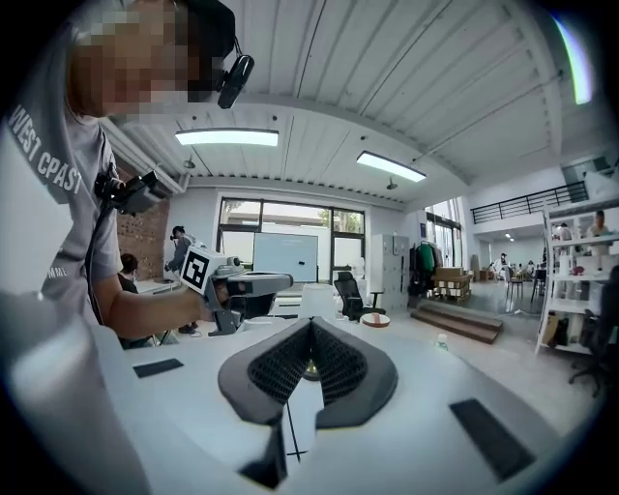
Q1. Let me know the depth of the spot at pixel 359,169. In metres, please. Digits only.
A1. 2.449

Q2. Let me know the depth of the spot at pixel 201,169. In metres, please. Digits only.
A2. 2.314

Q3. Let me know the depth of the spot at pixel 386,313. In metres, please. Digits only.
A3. 2.887

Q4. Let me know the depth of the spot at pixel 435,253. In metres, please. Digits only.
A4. 3.427

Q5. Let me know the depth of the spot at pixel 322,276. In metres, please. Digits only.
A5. 3.416

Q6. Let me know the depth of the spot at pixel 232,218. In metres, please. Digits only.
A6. 3.030

